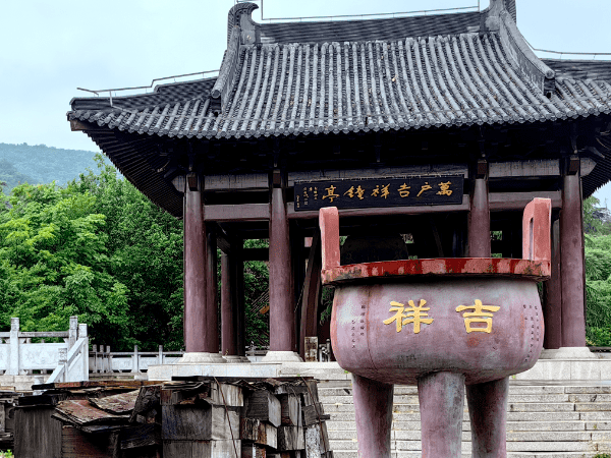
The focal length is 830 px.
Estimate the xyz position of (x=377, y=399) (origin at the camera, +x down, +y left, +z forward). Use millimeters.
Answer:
(1133, -474, 5528)

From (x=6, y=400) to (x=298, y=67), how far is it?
14246mm

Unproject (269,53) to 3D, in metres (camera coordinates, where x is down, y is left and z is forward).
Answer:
(-3.82, 0.81, 18.44)

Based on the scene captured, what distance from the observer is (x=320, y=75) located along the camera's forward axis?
17.2 m

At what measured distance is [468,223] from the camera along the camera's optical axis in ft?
48.1

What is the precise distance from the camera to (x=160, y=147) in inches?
573

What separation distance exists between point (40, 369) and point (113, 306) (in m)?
8.39

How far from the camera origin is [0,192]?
3955 centimetres

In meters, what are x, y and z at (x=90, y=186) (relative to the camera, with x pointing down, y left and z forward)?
(-1.67, 8.49, 32.47)

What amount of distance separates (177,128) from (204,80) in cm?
271

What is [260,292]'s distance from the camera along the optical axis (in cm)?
2938

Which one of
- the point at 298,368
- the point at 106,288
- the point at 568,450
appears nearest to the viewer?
the point at 568,450

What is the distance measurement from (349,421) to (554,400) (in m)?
3.02

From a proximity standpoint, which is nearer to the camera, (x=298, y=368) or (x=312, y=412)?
(x=312, y=412)

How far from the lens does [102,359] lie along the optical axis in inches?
848

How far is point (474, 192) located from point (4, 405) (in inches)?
454

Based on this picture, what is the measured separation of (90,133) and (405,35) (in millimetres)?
7932

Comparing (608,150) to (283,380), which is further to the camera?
(608,150)

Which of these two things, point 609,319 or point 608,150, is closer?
point 608,150

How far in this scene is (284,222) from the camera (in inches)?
578

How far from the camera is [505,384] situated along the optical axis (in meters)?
5.51

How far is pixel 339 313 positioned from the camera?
17.3ft

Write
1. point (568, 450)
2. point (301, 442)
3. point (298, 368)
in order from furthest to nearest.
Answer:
point (298, 368) → point (568, 450) → point (301, 442)
